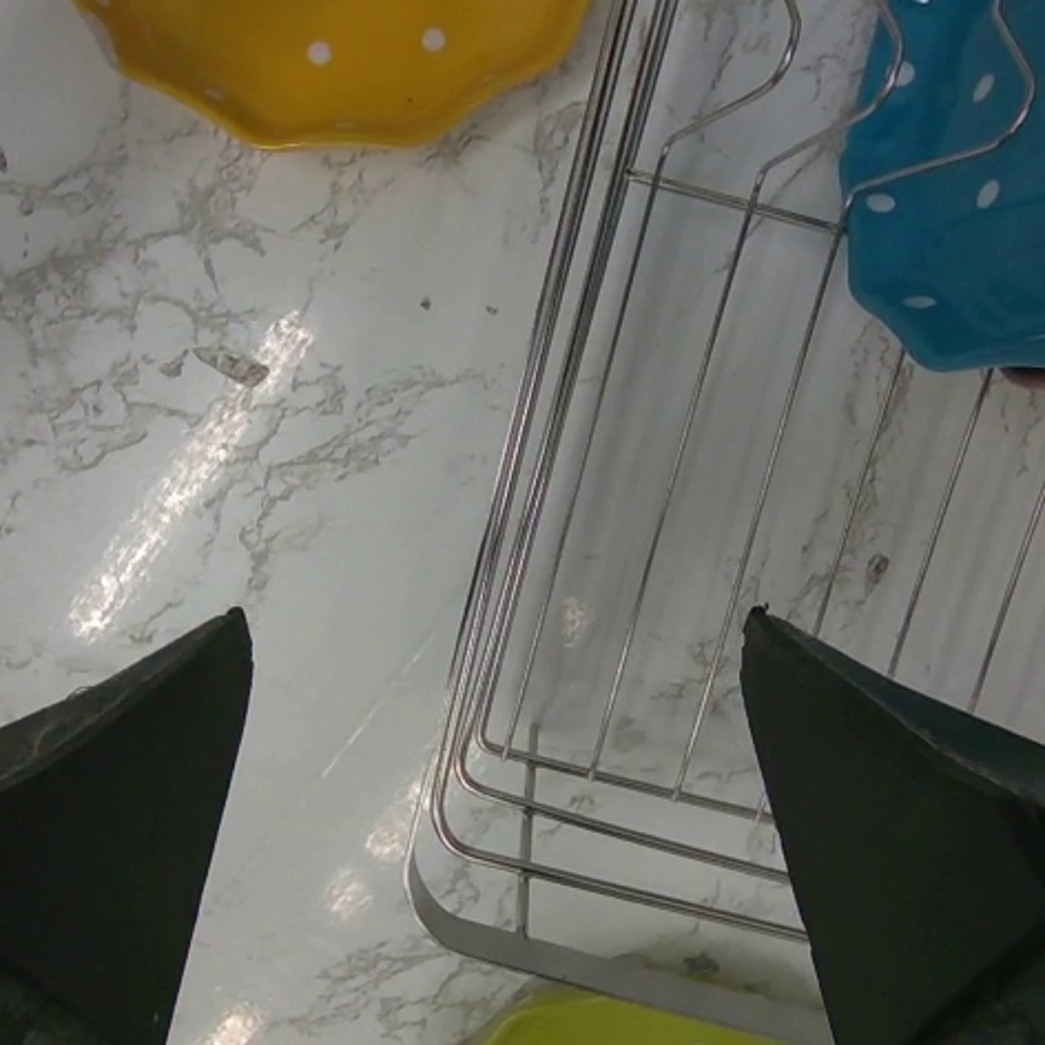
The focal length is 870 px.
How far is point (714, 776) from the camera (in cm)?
31.8
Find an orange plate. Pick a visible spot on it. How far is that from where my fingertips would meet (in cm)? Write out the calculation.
Where the fingertips would meet: pixel (494, 636), depth ≈ 14.9 cm
Orange plate: pixel (291, 65), depth ≈ 28.1 cm
Forward = object depth − fingertip depth = 28.1 − 14.9 = 13.2 cm
Right of the fingertips ≈ -6.8 cm
Down from the fingertips ≈ -16.8 cm
Distance = √(forward² + right² + down²) = √(13.2² + (-6.8)² + (-16.8)²) = 22.4 cm
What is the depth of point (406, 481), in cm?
30.7
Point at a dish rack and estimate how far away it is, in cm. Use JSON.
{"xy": [727, 446], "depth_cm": 30.4}
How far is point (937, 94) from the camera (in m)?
0.26
